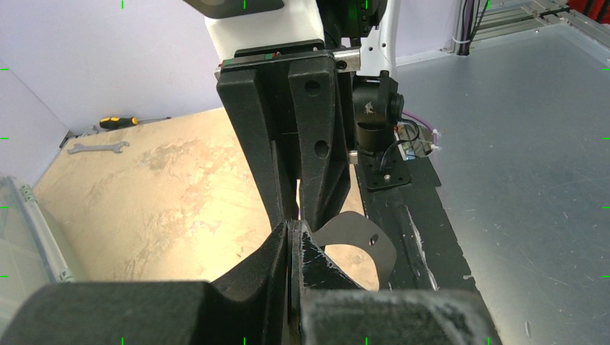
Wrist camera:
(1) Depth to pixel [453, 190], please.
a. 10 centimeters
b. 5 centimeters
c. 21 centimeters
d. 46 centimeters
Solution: d
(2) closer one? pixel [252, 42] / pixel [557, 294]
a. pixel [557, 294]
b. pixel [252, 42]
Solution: b
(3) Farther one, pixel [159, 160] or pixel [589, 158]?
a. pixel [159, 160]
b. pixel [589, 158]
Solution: a
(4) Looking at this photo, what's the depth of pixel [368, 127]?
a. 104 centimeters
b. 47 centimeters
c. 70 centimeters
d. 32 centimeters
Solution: b
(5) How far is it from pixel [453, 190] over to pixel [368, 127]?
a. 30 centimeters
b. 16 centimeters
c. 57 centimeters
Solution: b
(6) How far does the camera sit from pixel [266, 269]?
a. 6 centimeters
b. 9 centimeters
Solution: b
